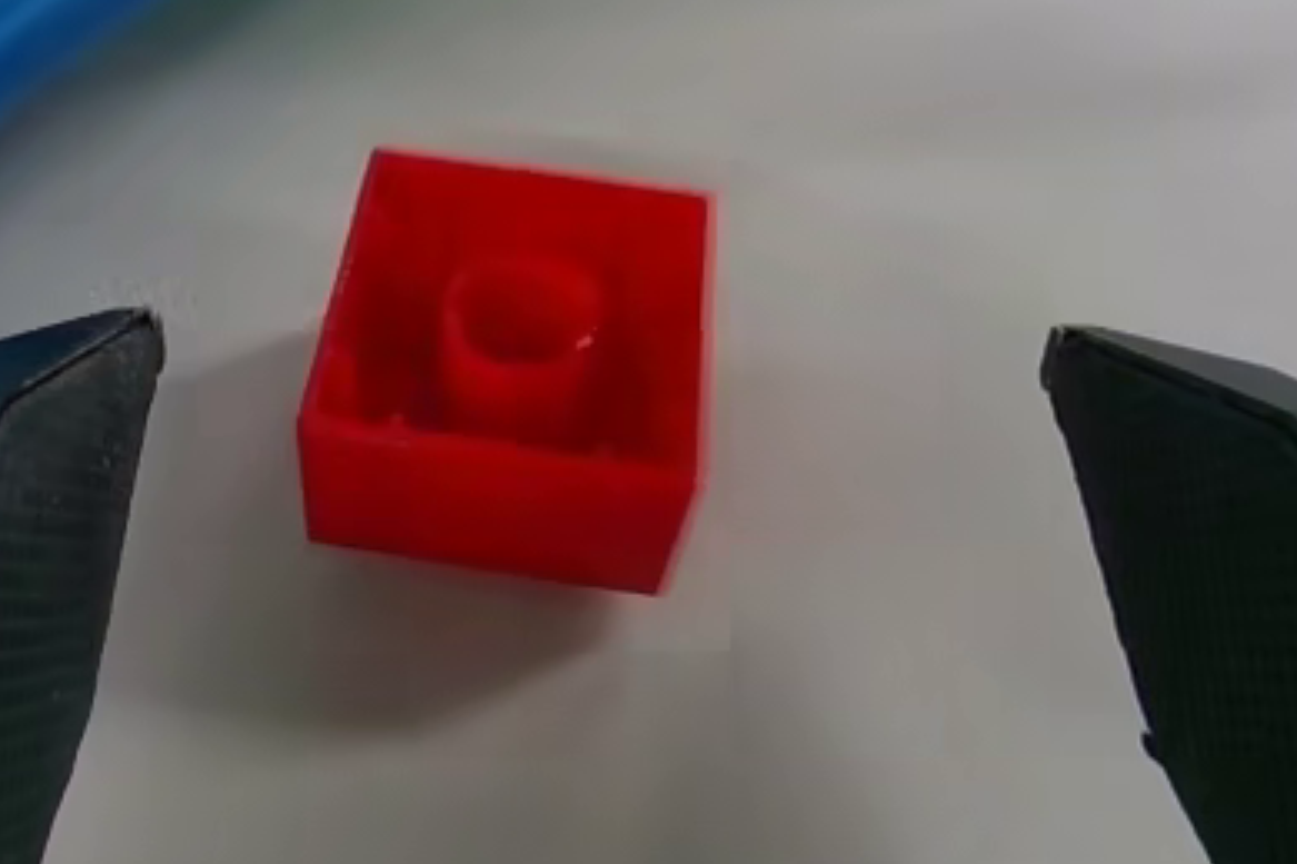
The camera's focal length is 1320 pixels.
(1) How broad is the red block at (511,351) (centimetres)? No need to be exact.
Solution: 3 cm
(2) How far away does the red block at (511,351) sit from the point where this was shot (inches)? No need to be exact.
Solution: 4 in
